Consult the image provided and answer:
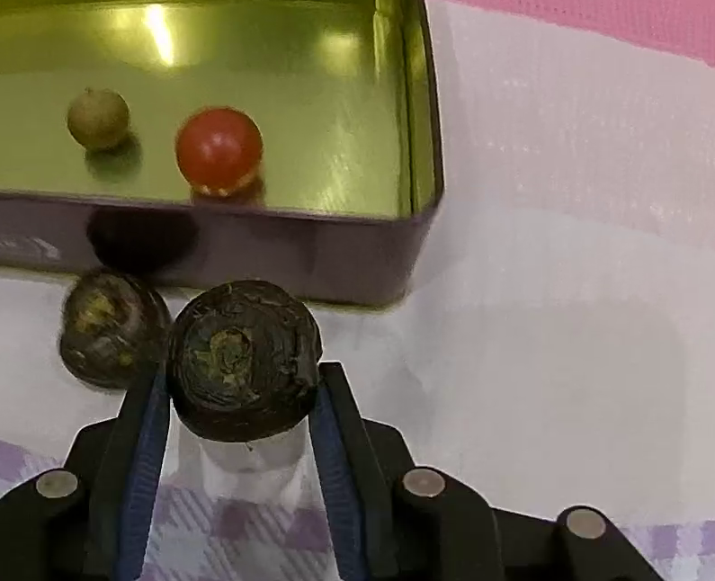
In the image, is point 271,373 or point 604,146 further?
point 604,146

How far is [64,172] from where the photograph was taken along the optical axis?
19.9 cm

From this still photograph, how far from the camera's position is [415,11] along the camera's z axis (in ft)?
0.629

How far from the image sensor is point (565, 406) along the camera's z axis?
0.181 meters

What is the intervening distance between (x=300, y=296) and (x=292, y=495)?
6.5 centimetres

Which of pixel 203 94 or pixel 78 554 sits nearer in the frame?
pixel 78 554

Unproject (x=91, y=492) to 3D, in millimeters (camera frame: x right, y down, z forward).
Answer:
(-39, 32, 75)

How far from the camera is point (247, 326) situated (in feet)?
0.374

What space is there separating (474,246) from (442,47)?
10.9 centimetres

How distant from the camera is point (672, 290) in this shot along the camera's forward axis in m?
0.205

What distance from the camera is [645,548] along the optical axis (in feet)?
0.534

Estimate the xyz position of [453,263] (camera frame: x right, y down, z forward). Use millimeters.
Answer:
(35, -9, 199)

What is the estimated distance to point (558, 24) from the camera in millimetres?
270

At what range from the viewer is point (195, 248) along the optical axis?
0.517ft

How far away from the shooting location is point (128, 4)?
0.240 meters

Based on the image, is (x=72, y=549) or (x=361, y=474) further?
(x=361, y=474)

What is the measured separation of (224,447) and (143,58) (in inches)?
6.97

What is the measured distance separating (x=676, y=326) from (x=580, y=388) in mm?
56

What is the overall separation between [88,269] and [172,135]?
0.225 ft

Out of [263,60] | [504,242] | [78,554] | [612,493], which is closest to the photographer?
[78,554]

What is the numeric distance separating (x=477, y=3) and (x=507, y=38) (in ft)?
0.104

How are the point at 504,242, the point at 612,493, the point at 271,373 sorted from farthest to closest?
the point at 504,242, the point at 612,493, the point at 271,373

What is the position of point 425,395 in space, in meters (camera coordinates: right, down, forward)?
(0.023, 0.034, 0.179)
